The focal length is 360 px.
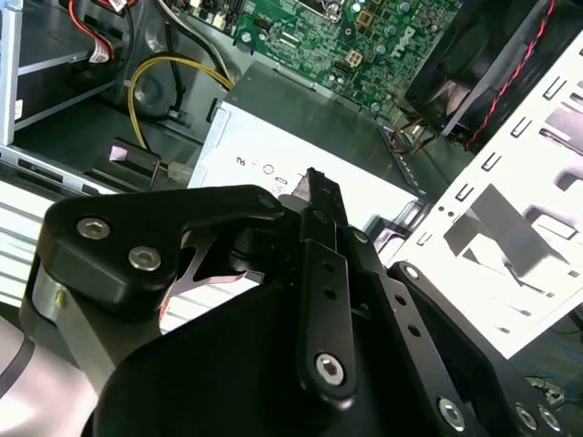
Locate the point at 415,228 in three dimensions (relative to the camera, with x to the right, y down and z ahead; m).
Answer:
(0.079, 0.008, 0.226)

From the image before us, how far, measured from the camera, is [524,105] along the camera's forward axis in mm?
180

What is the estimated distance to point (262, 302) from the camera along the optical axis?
82 millimetres

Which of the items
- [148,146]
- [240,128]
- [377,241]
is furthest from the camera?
[148,146]

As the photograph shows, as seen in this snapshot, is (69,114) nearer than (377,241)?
No

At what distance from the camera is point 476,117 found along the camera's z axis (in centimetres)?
19.7

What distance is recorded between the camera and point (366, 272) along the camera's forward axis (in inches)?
4.09

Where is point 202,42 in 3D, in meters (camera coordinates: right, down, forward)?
(-0.076, -0.151, 0.311)

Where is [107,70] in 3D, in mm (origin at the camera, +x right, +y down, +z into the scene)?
(-160, -128, 314)

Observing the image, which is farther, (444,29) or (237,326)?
(444,29)

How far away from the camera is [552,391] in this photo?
189.7cm

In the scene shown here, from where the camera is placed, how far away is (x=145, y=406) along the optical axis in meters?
0.052

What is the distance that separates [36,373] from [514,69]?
20.07 inches

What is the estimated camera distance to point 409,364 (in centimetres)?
7.2

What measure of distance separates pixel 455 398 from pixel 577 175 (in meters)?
0.415

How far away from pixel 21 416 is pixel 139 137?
12.72 inches

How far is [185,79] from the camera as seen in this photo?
0.340 m

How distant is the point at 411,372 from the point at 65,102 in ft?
0.981

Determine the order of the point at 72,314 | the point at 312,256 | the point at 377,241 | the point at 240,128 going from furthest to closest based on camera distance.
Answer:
the point at 377,241
the point at 240,128
the point at 312,256
the point at 72,314

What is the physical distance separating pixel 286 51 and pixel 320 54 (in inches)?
1.17

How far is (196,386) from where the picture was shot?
0.058 m

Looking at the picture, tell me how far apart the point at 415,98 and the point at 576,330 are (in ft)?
6.313
